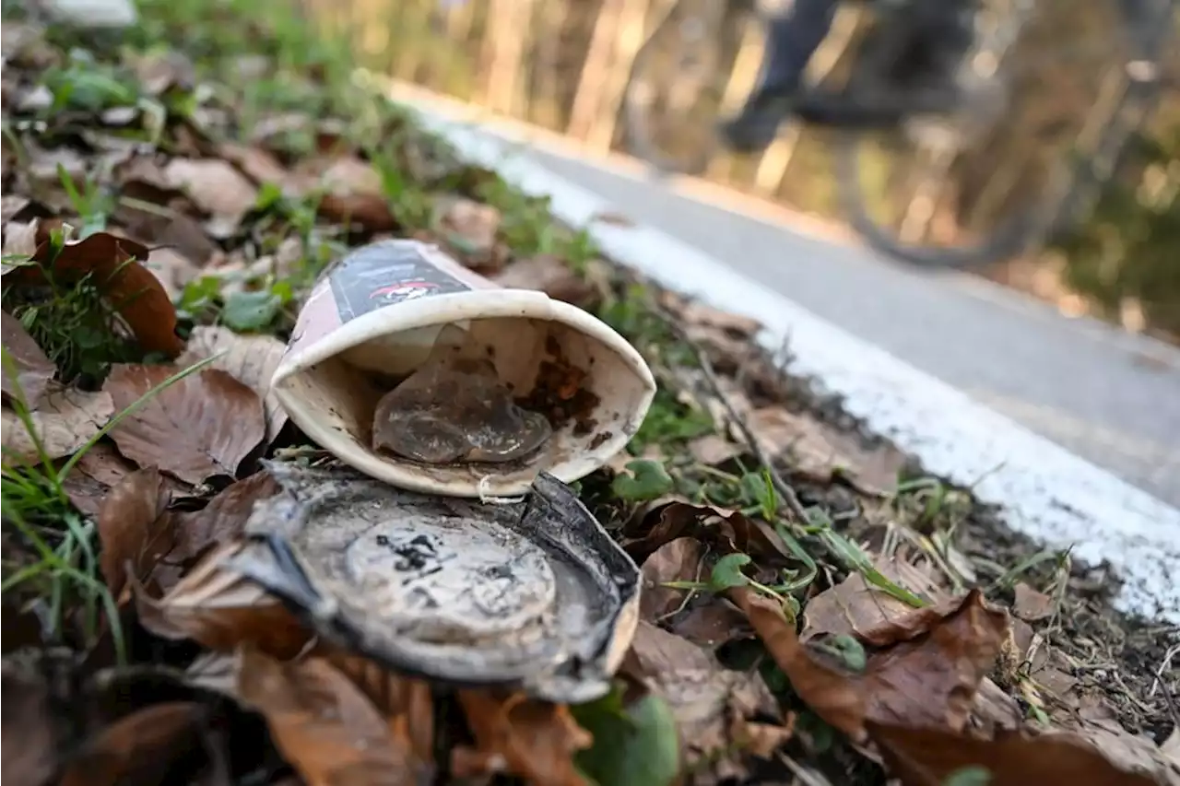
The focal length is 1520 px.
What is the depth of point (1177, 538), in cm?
42.9
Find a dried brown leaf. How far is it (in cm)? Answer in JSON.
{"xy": [892, 672], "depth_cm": 33.7}
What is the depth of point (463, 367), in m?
0.401
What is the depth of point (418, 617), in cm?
30.3
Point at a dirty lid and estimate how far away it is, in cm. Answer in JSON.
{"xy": [450, 580], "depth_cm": 31.9}
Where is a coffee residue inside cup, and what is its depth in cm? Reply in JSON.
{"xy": [455, 410], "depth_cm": 38.6}
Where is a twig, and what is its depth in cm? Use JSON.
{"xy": [737, 420], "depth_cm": 44.7}
